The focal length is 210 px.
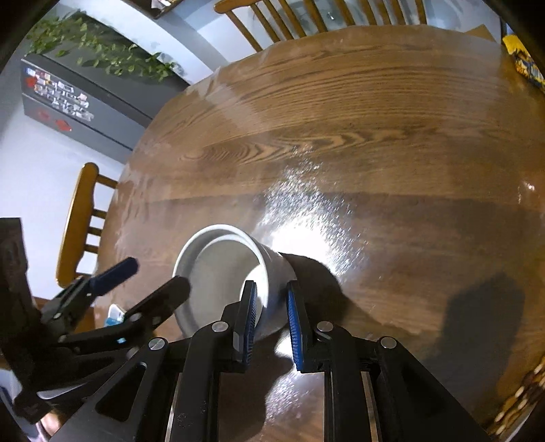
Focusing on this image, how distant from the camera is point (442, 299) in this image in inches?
4.04

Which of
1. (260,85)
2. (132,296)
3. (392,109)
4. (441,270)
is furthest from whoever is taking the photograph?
(132,296)

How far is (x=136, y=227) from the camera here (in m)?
0.34

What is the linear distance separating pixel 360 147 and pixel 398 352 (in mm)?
161

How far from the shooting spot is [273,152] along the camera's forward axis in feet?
0.69

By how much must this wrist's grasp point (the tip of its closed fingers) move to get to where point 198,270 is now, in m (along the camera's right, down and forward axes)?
(-0.056, -0.008, 0.022)

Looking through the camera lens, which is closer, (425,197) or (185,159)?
(425,197)

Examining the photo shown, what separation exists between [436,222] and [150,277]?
1.138ft

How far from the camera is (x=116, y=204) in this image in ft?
1.53

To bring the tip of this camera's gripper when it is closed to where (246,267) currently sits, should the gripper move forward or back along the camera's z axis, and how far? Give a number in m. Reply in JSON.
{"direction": "forward", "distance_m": 0.037}

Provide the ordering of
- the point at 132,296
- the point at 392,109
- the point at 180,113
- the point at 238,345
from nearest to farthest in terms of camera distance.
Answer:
the point at 238,345 → the point at 392,109 → the point at 132,296 → the point at 180,113

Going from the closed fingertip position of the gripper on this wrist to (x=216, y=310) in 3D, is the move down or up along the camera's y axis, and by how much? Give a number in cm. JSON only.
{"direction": "down", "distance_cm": 2.6}

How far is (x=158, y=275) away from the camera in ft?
0.86

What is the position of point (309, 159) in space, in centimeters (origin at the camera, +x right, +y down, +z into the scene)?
(3.6, -6.8, 18.5)

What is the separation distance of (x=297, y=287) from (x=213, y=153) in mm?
227

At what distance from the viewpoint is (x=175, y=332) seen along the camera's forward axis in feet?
0.72

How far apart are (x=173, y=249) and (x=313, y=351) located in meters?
0.24

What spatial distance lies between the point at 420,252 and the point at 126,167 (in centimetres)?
69.5

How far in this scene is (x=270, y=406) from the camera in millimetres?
140

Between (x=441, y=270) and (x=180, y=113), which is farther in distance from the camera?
(x=180, y=113)

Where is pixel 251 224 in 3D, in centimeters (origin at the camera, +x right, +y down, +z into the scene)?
(-1.8, -0.8, 19.9)

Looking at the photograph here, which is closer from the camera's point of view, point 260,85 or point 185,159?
point 260,85

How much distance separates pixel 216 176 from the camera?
246 millimetres

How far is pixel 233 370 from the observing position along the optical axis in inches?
2.58

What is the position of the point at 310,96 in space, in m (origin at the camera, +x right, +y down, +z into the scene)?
(0.046, -0.159, 0.205)

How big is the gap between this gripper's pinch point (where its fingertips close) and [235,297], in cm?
5.5

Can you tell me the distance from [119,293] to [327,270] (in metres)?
0.41
